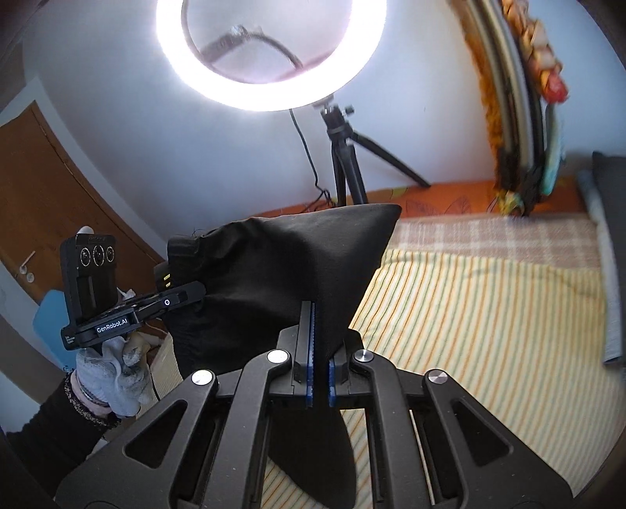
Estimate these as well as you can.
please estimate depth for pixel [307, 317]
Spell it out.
Nine centimetres.
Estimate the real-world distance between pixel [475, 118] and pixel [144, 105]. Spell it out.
Seventy-four centimetres.
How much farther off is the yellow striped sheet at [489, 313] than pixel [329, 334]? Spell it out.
Nine centimetres.
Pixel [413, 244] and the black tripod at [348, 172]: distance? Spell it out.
Twelve centimetres.
